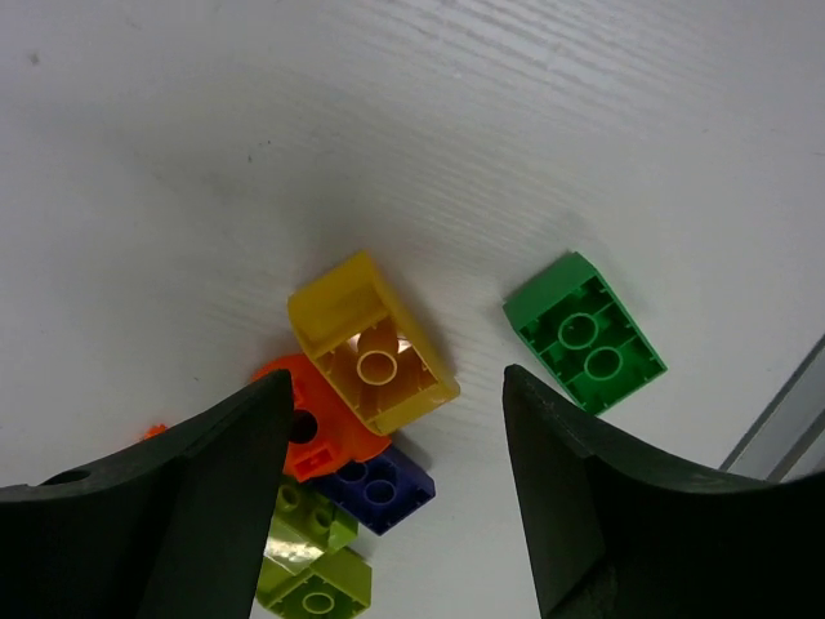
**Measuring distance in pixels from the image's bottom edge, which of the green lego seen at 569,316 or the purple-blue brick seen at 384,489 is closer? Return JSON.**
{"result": "the purple-blue brick"}

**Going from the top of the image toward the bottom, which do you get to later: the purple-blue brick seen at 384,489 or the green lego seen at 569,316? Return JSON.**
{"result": "the purple-blue brick"}

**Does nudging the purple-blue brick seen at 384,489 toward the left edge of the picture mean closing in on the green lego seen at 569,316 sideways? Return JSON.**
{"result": "no"}

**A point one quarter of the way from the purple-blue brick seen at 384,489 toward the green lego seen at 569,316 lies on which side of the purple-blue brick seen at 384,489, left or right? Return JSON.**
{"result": "right"}

